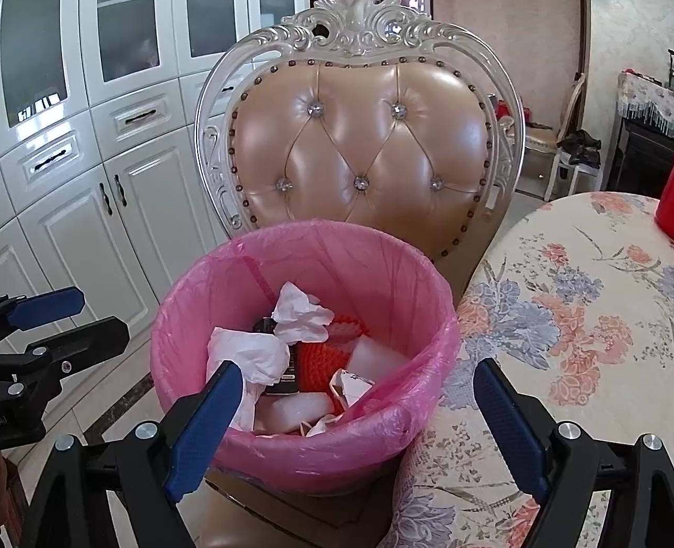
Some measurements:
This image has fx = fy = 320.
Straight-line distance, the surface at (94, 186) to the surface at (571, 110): 298.7 cm.
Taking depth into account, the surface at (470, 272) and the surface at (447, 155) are 22.5 cm apart.
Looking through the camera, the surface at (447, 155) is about 45.0 cm away.
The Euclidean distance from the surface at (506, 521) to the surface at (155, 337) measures 27.6 cm.
